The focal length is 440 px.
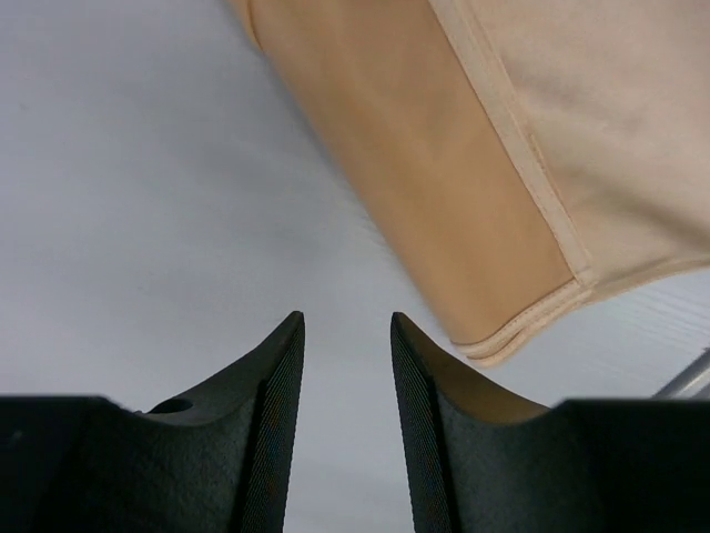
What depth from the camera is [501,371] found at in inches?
10.00

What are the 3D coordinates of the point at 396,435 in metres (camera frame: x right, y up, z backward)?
(0.027, -0.113, -0.293)

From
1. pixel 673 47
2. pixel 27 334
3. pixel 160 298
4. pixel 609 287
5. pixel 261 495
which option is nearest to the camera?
pixel 261 495

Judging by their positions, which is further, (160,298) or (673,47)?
(160,298)

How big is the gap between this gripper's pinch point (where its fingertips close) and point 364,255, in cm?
7.5

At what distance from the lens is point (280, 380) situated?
0.322 ft

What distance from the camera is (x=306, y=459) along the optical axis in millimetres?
315

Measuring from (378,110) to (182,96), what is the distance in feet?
0.275

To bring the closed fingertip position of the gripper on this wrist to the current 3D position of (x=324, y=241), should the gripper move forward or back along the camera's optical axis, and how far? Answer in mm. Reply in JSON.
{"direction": "forward", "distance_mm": 67}

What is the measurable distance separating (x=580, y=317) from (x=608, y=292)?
2.0cm

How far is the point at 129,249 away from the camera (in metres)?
0.228

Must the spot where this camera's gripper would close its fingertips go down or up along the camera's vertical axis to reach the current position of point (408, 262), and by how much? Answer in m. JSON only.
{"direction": "up", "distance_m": 0.021}

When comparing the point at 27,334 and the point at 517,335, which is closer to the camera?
the point at 517,335

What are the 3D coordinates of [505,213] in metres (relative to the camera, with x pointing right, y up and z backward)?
(0.067, 0.025, -0.196)

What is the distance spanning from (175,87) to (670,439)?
0.659ft

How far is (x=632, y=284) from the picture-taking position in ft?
0.697

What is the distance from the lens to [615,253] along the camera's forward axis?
7.99 inches

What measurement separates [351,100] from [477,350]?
0.487ft

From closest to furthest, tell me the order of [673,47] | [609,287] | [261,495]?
[261,495] → [673,47] → [609,287]

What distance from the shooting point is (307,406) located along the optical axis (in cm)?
28.4

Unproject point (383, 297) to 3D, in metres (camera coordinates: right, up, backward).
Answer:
(0.014, -0.015, -0.232)

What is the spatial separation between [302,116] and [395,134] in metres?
0.040

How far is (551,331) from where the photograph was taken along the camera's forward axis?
0.236 metres

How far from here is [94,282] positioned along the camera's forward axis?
0.242m

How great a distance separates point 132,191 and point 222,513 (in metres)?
0.185

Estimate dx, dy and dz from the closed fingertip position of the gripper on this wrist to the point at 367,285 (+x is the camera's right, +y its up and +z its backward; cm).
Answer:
(0.9, 0.9, -8.0)
